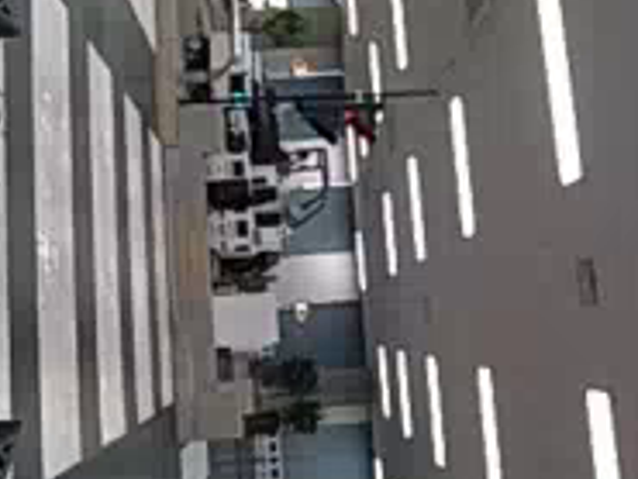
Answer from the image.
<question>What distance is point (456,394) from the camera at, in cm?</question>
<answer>752 cm.</answer>
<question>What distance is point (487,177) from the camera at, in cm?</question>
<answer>598 cm.</answer>
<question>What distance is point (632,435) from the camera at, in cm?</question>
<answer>378 cm.</answer>
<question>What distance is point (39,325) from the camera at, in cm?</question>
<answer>302 cm.</answer>
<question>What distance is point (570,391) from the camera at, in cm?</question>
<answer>457 cm.</answer>
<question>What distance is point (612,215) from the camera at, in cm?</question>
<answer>385 cm.</answer>
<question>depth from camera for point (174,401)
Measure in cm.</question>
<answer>633 cm.</answer>
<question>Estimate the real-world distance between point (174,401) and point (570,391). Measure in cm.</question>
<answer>329 cm.</answer>
